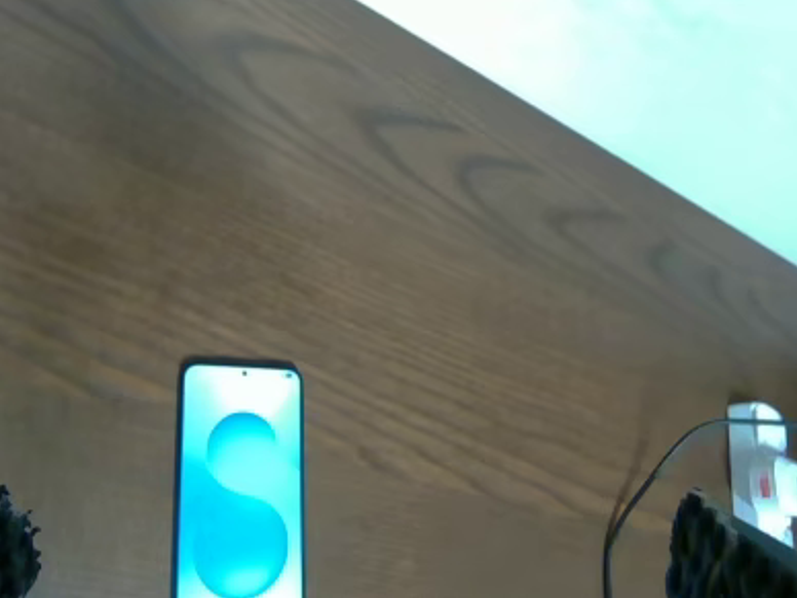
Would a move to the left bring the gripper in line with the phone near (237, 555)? yes
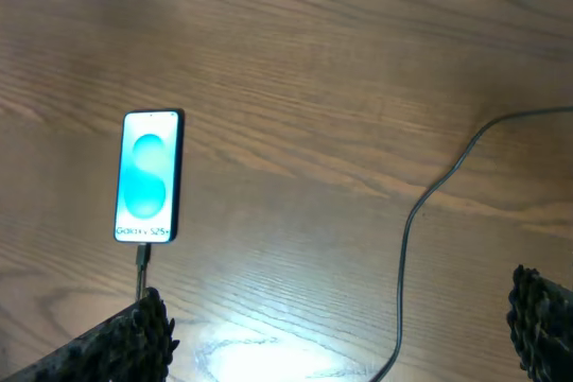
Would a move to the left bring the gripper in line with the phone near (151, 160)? yes
